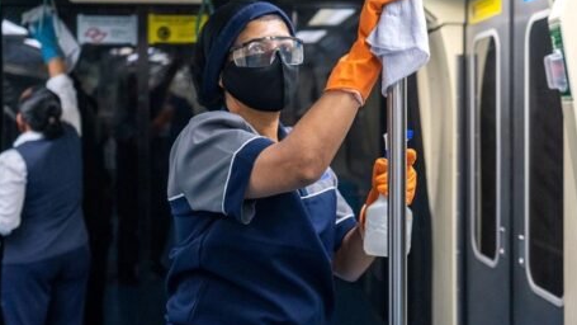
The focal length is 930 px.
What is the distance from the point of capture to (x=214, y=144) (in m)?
1.89

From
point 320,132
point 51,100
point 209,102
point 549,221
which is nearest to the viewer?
point 320,132

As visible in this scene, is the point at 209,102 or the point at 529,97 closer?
the point at 209,102

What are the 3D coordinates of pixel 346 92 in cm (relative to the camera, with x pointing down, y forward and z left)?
(-13, 174, -11)

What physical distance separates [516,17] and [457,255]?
1377mm

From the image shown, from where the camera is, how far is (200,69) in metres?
2.16

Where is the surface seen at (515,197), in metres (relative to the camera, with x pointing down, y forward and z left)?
(0.14, 3.72, -0.92)

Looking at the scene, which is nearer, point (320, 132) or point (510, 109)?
point (320, 132)

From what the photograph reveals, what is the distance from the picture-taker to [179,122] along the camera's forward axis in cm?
506

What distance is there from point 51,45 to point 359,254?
303cm

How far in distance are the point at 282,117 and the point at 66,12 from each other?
4.16ft

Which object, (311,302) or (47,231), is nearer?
(311,302)

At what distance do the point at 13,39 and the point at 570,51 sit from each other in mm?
3375

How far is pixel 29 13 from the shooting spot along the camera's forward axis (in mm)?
4736

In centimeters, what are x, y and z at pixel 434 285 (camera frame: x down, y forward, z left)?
(64, 485, -77)

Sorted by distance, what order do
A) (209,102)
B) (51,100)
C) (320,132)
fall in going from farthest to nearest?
(51,100) → (209,102) → (320,132)

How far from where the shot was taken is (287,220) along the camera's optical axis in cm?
198

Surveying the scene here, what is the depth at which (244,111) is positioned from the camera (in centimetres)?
210

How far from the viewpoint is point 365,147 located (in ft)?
16.7

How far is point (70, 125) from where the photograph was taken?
4620 mm

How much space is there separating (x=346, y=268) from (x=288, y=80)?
0.48 metres

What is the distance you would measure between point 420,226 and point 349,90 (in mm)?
3305

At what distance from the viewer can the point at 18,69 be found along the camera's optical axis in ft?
16.5
